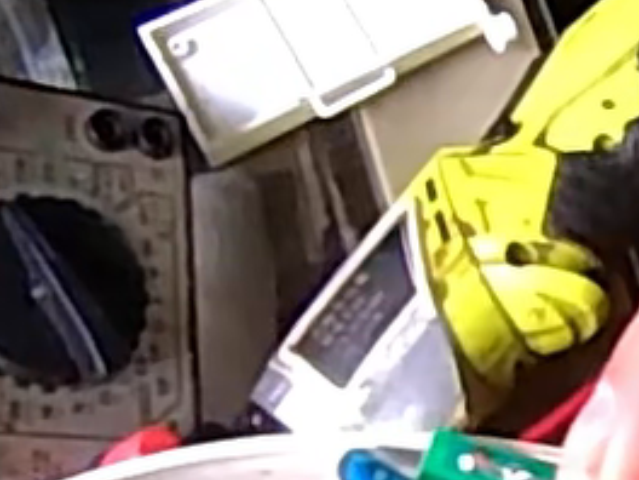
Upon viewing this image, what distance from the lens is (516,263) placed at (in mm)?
343

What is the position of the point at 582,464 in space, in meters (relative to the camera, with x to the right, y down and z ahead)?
(0.037, 0.031, 0.207)

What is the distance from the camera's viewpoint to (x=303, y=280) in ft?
2.104

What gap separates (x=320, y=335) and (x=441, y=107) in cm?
10.5

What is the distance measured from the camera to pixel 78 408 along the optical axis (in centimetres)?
34.7

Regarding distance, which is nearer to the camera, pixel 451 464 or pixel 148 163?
pixel 451 464

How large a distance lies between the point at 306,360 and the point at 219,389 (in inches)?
9.40

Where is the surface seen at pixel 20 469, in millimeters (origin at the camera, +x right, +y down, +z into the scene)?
(-66, 51, 336)

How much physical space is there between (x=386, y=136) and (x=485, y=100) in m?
0.031

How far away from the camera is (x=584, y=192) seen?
35.1 centimetres

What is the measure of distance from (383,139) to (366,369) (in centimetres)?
10.6

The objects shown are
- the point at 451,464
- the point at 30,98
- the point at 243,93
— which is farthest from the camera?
the point at 243,93

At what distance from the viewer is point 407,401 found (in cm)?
34.1

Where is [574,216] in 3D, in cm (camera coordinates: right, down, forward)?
(6.0, -0.5, 34.9)

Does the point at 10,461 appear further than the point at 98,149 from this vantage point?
No

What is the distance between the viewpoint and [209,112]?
41.8cm

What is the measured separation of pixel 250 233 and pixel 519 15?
0.668 feet

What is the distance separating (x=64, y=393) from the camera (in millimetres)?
347

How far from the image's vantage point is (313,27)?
1.388 feet

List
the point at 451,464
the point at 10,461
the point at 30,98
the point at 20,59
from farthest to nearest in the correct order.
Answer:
the point at 20,59 > the point at 30,98 > the point at 10,461 > the point at 451,464

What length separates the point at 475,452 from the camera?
21.8 cm

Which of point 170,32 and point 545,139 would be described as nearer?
point 545,139

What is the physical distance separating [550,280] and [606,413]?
5.31 inches
